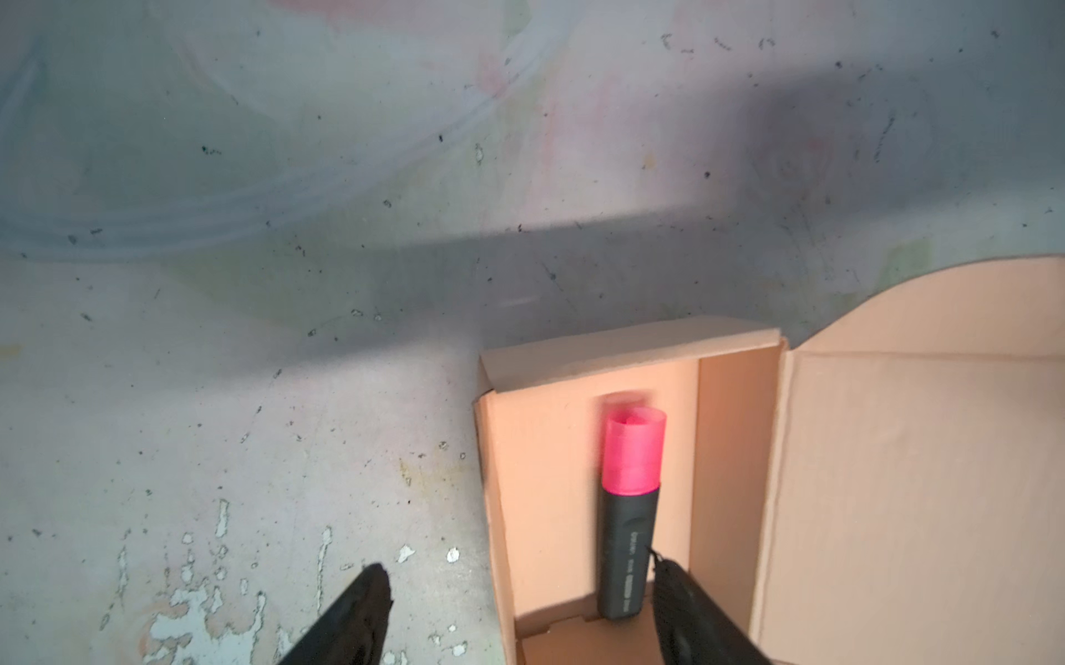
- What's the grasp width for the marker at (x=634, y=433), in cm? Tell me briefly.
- The marker at (x=634, y=433) has a width of 2.7 cm.
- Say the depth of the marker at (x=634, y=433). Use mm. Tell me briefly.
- Along the camera's viewing axis, the marker at (x=634, y=433) is 177 mm out.
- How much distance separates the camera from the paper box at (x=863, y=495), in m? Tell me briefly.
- The paper box at (x=863, y=495) is at a depth of 0.135 m.
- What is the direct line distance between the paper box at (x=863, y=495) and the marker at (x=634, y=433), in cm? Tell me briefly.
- Straight-line distance, the paper box at (x=863, y=495) to the marker at (x=634, y=433): 8.3 cm.
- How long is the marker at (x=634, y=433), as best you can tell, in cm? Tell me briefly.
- The longest visible dimension of the marker at (x=634, y=433) is 10.4 cm.
